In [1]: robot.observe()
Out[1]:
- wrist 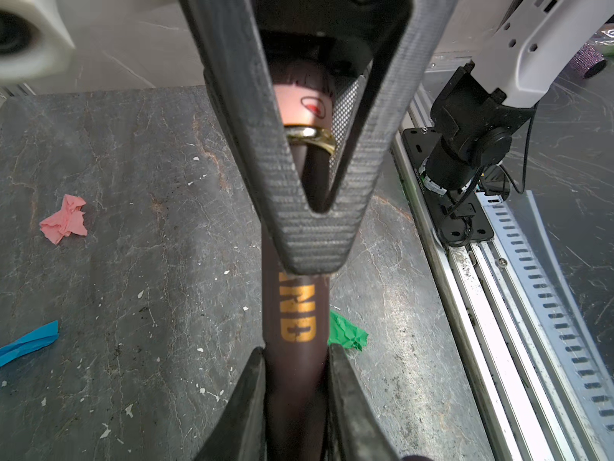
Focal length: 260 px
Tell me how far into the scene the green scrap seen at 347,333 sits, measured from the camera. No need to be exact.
roughly 0.29m
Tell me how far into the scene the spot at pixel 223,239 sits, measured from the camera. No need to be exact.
roughly 0.35m
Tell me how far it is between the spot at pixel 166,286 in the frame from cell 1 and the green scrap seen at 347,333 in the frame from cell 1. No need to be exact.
roughly 0.22m
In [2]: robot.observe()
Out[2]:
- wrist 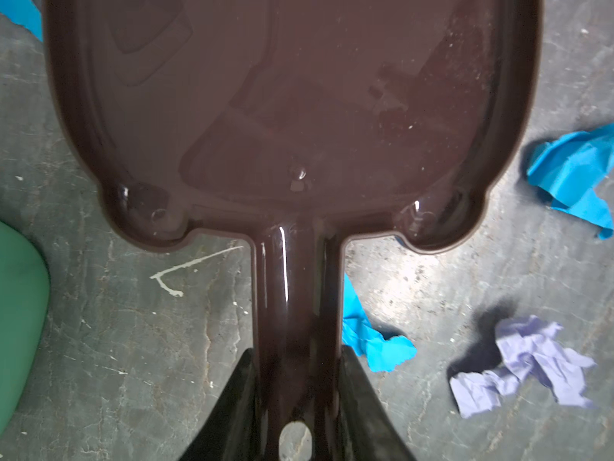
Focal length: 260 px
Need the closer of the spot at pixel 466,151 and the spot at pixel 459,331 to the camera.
the spot at pixel 466,151
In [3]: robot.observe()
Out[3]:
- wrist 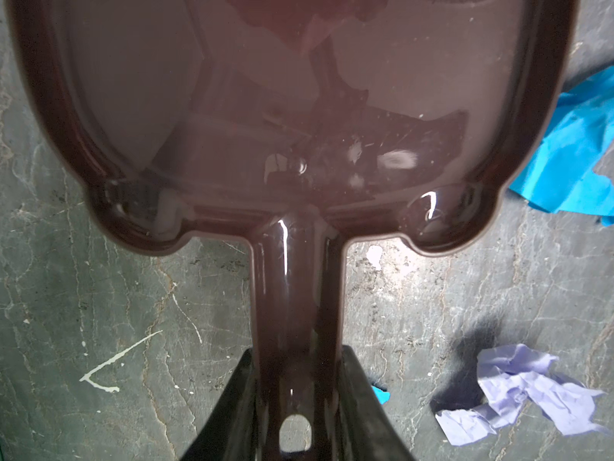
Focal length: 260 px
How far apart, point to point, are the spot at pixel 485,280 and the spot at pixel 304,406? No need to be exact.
roughly 0.12m
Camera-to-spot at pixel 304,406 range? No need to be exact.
roughly 0.07m
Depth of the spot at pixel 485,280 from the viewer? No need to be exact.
roughly 0.14m
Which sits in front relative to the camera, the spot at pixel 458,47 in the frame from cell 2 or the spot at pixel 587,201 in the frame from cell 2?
the spot at pixel 458,47 in the frame from cell 2
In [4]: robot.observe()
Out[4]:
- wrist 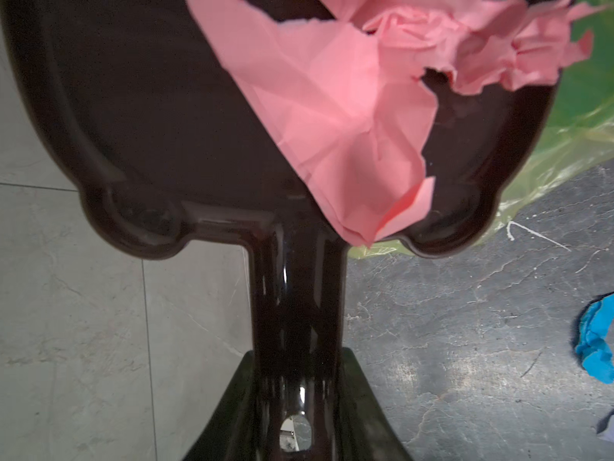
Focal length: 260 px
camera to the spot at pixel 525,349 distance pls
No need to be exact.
roughly 0.33m
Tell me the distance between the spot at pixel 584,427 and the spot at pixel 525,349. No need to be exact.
roughly 0.09m
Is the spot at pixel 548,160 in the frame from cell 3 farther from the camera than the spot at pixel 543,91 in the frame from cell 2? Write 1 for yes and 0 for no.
0
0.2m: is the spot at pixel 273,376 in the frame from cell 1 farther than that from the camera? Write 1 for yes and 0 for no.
0
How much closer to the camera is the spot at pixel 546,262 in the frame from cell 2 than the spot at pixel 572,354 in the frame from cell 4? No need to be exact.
0.14m
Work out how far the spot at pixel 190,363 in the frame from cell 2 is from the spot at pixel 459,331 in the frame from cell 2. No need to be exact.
roughly 0.19m
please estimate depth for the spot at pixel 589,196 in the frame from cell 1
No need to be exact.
roughly 0.39m
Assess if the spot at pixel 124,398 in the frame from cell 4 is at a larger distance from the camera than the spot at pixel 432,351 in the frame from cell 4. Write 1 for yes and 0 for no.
0
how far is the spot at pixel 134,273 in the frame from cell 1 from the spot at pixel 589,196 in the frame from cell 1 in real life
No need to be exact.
roughly 0.64m
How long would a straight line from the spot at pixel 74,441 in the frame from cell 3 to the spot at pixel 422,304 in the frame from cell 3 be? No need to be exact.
roughly 0.25m
